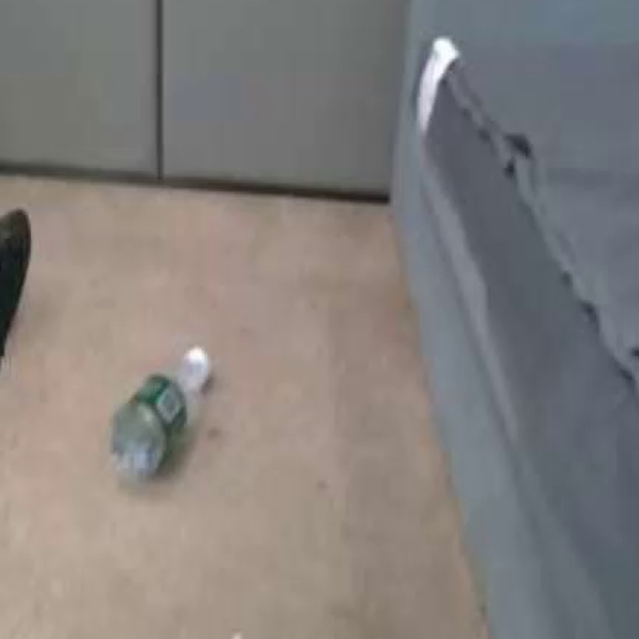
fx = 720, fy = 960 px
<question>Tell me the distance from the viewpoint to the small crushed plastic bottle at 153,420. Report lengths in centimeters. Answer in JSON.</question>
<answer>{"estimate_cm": 72.6}</answer>
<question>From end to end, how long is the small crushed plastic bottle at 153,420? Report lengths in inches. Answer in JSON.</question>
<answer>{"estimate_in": 6.5}</answer>
